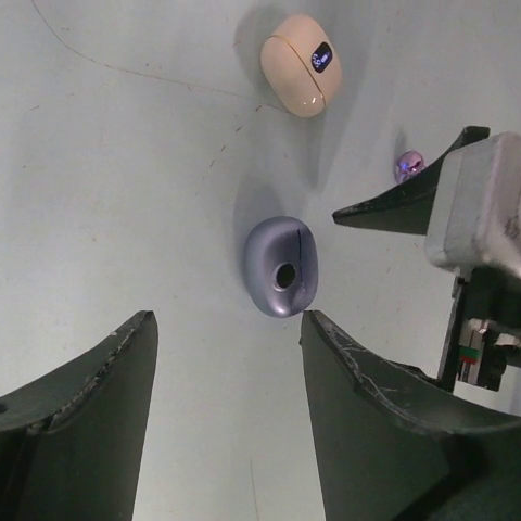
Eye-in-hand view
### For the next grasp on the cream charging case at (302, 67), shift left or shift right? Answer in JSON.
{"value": "right"}

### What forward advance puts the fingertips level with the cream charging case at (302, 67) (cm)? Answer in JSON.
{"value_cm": 17.2}

